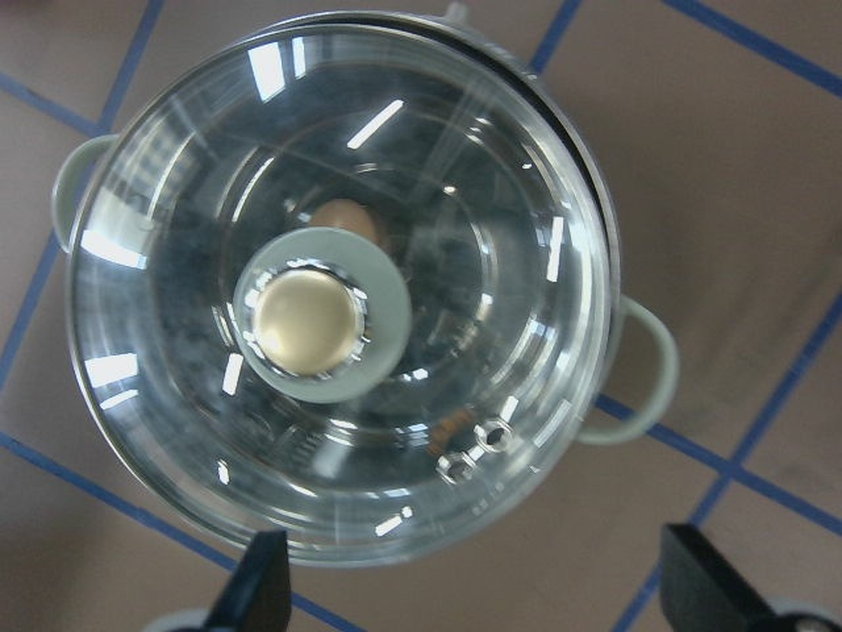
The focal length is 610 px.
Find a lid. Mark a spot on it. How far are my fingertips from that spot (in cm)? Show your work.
Where the fingertips would meet: pixel (470, 540), depth ≈ 16.0 cm
Lid: pixel (340, 283), depth ≈ 22.0 cm
Forward = object depth - fingertip depth = 22.0 - 16.0 = 6.0 cm
Right of the fingertips ≈ -4.3 cm
Down from the fingertips ≈ -7.0 cm
Distance = sqrt(forward^2 + right^2 + down^2) = sqrt(6.0^2 + (-4.3)^2 + (-7.0)^2) = 10.2 cm
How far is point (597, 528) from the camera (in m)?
0.40
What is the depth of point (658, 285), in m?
0.38
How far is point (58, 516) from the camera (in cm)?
44.3
